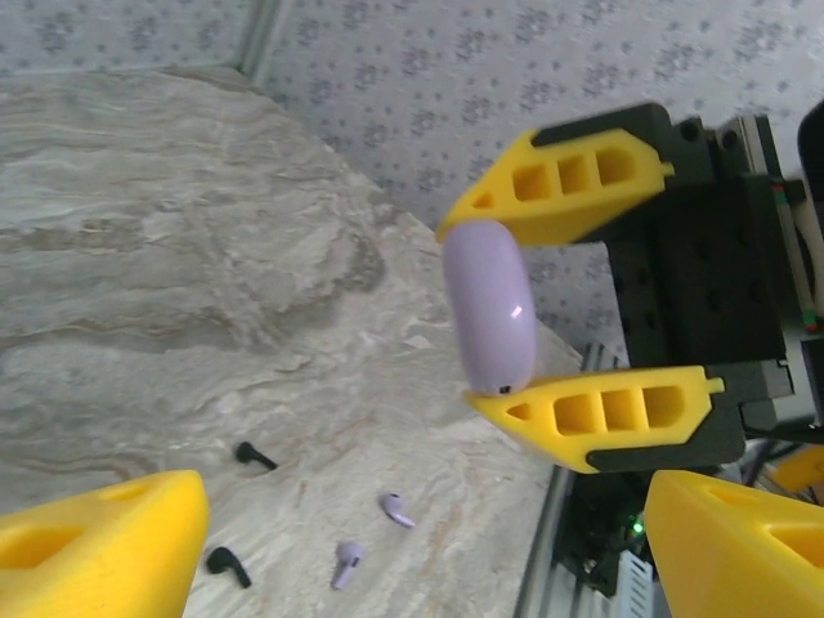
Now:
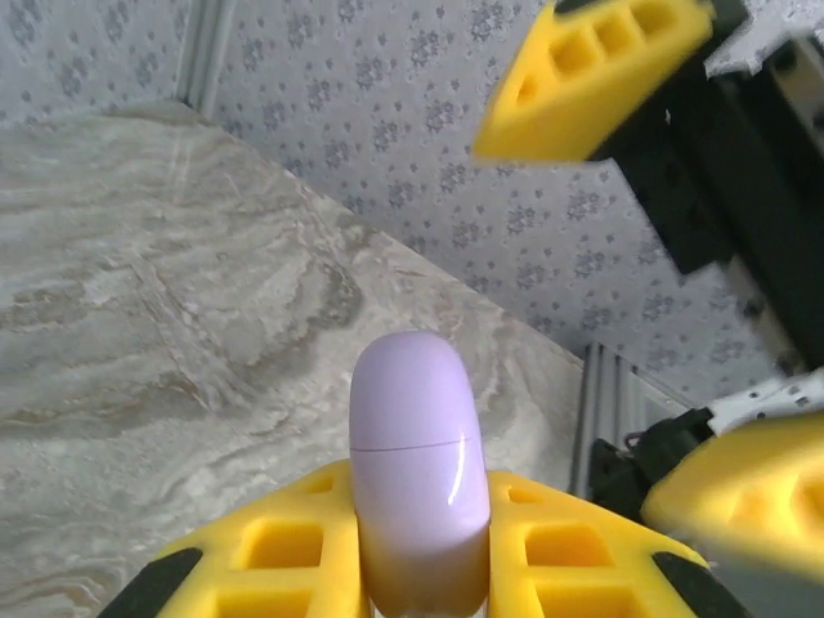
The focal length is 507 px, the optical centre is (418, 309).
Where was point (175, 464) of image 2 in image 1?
[210, 384]
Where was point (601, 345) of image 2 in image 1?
[602, 345]
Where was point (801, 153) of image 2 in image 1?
moved
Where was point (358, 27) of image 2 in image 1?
[410, 18]
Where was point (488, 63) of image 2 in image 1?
[528, 66]
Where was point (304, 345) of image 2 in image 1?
[329, 302]
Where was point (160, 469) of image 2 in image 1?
[196, 386]
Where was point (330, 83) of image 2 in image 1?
[377, 67]
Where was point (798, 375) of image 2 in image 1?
moved
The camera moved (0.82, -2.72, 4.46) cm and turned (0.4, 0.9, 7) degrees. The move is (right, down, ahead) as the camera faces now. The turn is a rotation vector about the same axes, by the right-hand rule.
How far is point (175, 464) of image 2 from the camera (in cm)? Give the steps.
In image 1: (210, 384)
Lens distortion: small
Without the rotation = (210, 384) rotated by (-0.4, -0.9, -7) degrees = (211, 414)
Shift in y = 414 − 464 = -50 px
Pixels from centre = 414 − 309 = 105 px
Depth = (focal length × move down − pixels from centre × move ahead) ÷ shift = (507 × (-2.72) − 105 × 4.46) ÷ (-50) = (-1379.04 − 468.3) ÷ (-50) = -1847.34 ÷ (-50) = 36.9 cm
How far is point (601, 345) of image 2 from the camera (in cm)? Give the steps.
In image 1: (602, 345)
Lens distortion: small
Without the rotation = (602, 345) rotated by (-0.4, -0.9, -7) degrees = (596, 326)
Shift in y = 326 − 345 = -19 px
Pixels from centre = 326 − 309 = 17 px
Depth = (focal length × move down − pixels from centre × move ahead) ÷ shift = (507 × (-2.72) − 17 × 4.46) ÷ (-19) = (-1379.04 − 75.82) ÷ (-19) = -1454.86 ÷ (-19) = 76.6 cm
